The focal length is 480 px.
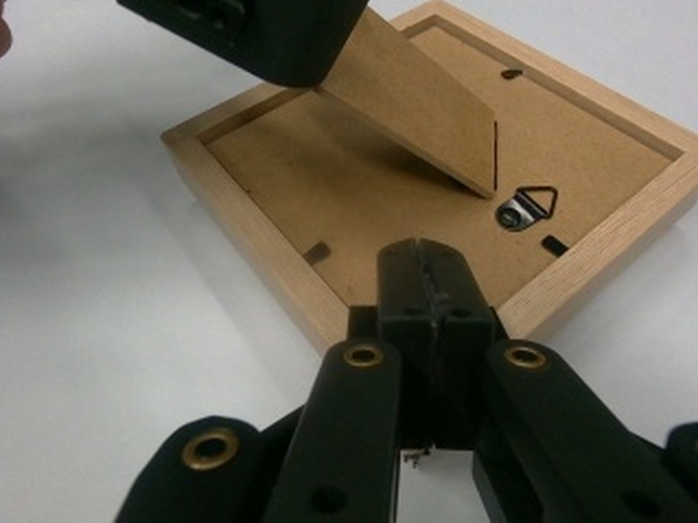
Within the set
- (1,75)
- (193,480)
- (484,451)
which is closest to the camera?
(193,480)

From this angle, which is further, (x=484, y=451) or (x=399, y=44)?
(x=399, y=44)

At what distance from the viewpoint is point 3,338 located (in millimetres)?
151

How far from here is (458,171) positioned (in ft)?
0.409

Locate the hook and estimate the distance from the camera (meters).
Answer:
(526, 204), 0.127 meters

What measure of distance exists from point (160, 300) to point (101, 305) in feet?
0.063

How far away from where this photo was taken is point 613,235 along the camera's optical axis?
4.53 inches

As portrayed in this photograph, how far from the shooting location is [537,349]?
6.9cm

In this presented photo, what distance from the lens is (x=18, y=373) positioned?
0.143 meters

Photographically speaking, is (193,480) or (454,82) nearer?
(193,480)

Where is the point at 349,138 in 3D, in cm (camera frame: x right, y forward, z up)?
(0.0, 15.0, 3.9)

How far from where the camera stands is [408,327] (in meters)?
0.072

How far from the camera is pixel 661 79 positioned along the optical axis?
19.3 centimetres

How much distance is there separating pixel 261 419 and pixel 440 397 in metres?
0.070

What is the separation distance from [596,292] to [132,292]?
0.456 feet

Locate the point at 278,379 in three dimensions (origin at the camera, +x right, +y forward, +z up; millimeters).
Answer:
(-19, 135, -33)

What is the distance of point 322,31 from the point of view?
0.086 meters

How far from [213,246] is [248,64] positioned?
8.3cm
